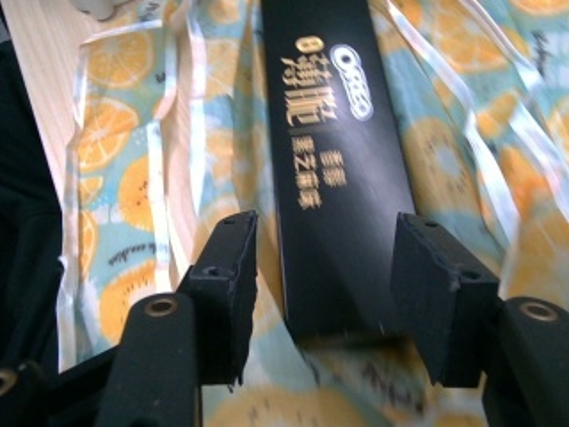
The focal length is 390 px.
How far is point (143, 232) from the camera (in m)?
0.204
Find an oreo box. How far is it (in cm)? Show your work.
Pixel: (338, 169)
Edge pixels: (275, 172), (402, 161)
Size in pixels = √((402 - 275)² + (172 - 161)²) = 127 px
Actual size ≈ 5.3 cm
Distance from the camera = focal length · actual size / size in pixels = 390 · 5.3 / 127 = 16.3 cm
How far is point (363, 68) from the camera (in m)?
0.177
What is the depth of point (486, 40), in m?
0.221
